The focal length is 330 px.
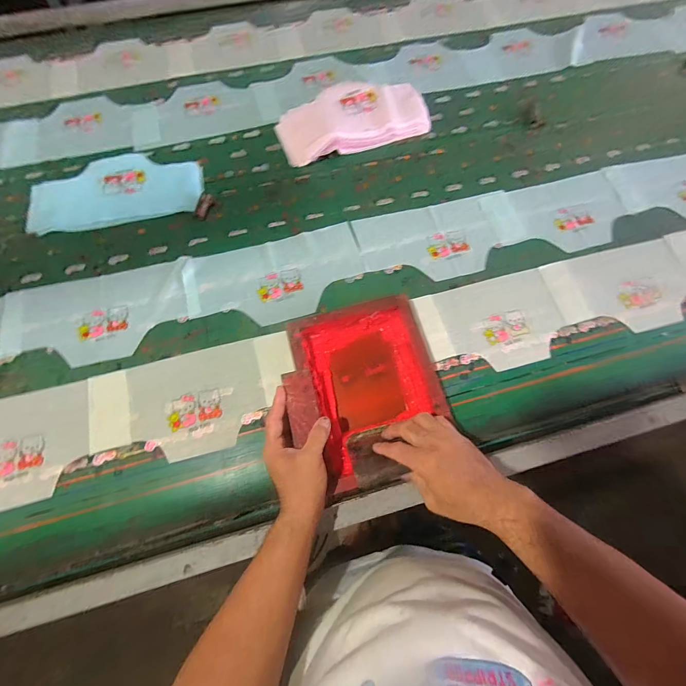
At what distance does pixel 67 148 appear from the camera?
2.386 feet

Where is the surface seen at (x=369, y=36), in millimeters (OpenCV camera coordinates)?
(72, -827, 888)

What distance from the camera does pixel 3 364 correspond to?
1.842 feet

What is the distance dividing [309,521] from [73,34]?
1.341 metres

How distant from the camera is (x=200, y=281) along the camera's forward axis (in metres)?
0.614

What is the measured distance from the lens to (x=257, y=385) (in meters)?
0.543

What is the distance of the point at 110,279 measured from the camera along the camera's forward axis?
1.994 ft

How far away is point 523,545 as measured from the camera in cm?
34.5

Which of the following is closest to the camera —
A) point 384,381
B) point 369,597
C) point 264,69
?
point 369,597

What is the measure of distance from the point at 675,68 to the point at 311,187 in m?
1.013

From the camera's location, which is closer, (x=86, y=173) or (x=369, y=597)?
(x=369, y=597)

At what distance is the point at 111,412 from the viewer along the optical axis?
0.535m

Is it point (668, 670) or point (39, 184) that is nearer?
point (668, 670)

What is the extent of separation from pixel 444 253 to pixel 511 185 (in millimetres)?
235

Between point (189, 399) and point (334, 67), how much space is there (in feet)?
2.848

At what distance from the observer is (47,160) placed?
27.96 inches

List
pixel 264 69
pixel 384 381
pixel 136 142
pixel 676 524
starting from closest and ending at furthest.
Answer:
pixel 384 381 → pixel 136 142 → pixel 264 69 → pixel 676 524

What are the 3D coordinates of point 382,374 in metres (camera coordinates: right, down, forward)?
(0.067, 0.054, 0.558)

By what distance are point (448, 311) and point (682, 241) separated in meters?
0.496

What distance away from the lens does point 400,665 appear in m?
0.278

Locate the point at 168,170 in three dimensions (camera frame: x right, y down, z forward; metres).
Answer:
(-0.368, -0.364, 0.693)

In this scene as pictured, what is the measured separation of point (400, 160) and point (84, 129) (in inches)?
28.51

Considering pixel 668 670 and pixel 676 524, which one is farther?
pixel 676 524
